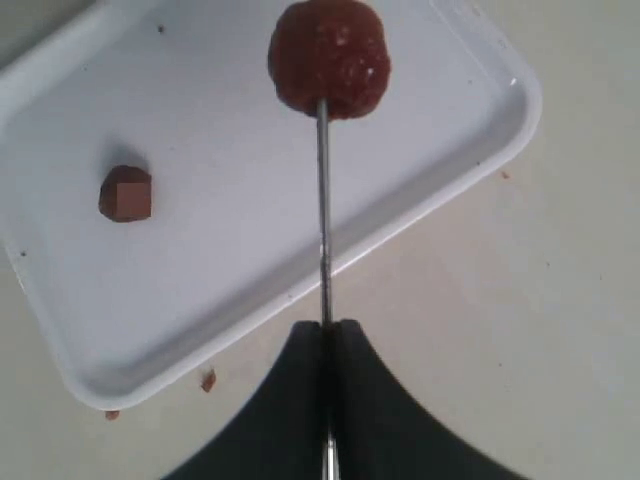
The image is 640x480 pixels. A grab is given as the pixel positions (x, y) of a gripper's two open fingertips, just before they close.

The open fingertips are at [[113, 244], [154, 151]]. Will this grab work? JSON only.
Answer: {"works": true}

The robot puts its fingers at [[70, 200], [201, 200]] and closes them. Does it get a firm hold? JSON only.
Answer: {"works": true}

